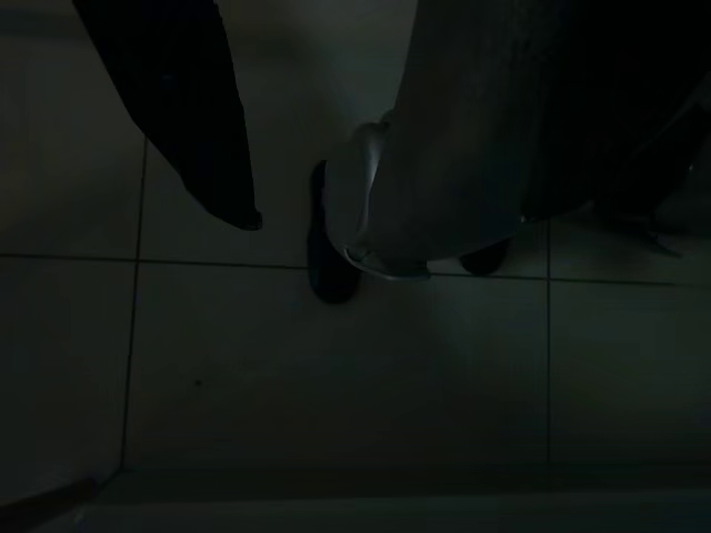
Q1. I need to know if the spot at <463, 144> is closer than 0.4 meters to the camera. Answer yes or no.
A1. Yes

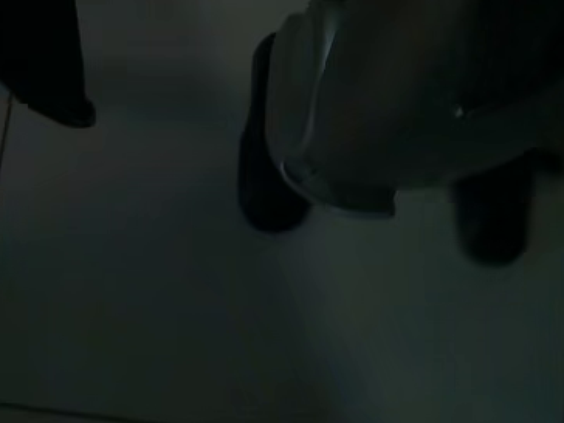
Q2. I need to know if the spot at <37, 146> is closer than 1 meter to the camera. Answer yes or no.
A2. Yes

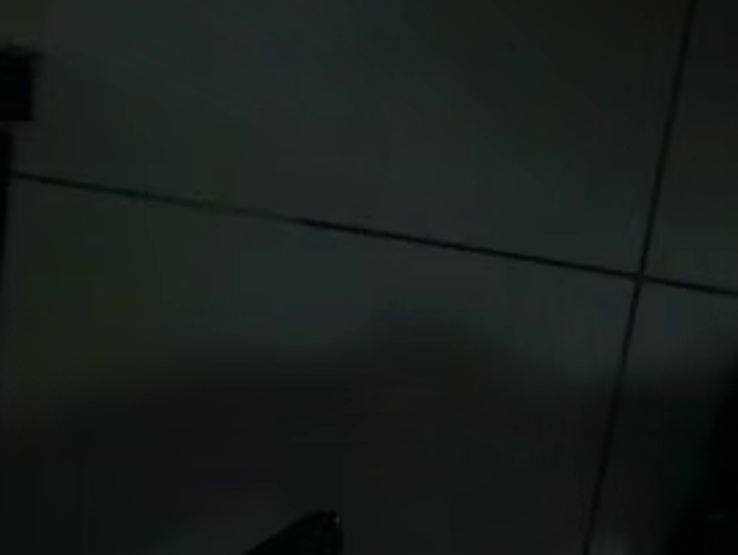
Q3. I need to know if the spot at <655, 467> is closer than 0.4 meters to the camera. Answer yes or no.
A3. No

